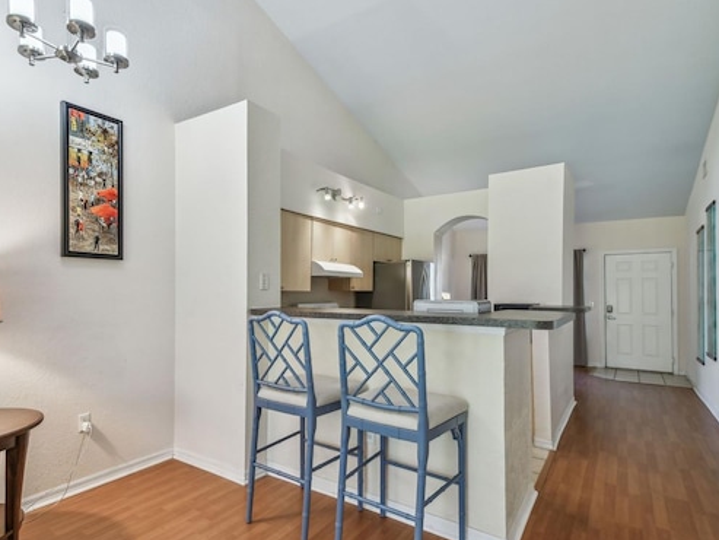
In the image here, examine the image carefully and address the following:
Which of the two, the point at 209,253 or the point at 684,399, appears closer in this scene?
the point at 209,253

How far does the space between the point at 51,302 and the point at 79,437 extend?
89 centimetres

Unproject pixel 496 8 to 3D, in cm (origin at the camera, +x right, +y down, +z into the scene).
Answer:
(117, -225, 381)

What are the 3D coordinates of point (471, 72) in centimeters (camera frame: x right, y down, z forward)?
(115, -203, 453)

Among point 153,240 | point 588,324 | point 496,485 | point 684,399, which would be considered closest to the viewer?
point 496,485

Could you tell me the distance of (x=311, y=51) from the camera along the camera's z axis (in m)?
4.62

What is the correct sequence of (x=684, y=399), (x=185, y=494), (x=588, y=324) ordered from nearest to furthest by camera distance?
(x=185, y=494), (x=684, y=399), (x=588, y=324)

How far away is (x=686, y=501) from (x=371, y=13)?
4509mm

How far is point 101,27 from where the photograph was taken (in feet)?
9.17

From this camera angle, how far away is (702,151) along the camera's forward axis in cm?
528

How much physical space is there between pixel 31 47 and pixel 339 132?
364 cm

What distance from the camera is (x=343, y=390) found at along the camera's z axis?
207 cm

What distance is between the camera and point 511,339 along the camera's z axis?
7.27 feet

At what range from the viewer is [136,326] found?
2.97 m

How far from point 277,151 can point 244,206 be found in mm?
591

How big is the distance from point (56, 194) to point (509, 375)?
9.40 ft

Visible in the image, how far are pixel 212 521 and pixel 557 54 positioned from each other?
4.74 meters

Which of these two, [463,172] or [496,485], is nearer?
[496,485]

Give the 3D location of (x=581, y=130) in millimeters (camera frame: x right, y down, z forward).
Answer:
(2520, -1584, 5058)

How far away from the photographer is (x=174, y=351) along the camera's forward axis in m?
3.21

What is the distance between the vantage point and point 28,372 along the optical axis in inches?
94.3

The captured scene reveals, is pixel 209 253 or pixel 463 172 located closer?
pixel 209 253

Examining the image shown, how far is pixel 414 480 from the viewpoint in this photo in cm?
236
